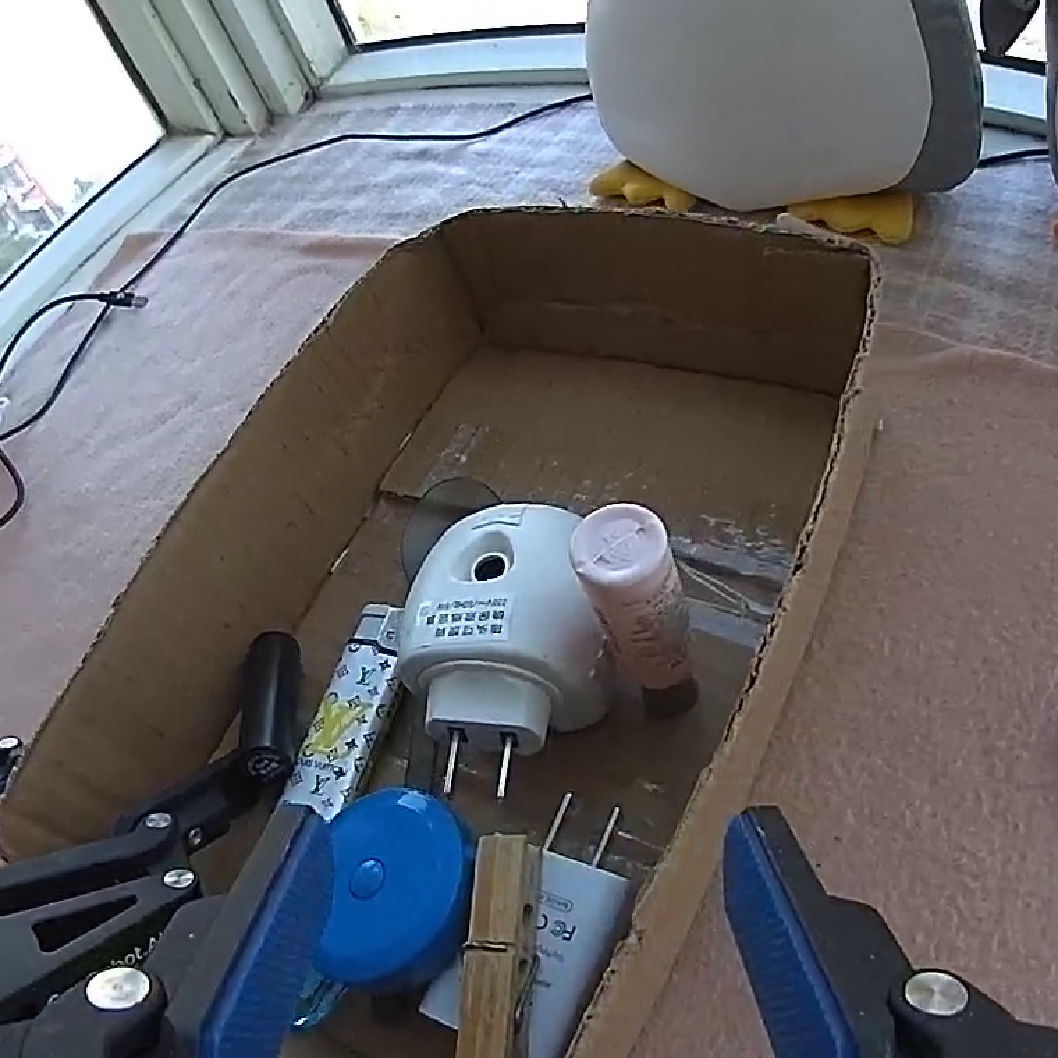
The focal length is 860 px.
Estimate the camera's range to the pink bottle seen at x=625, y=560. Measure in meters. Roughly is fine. 0.17 meters
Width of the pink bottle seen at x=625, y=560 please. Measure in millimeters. 18 millimeters
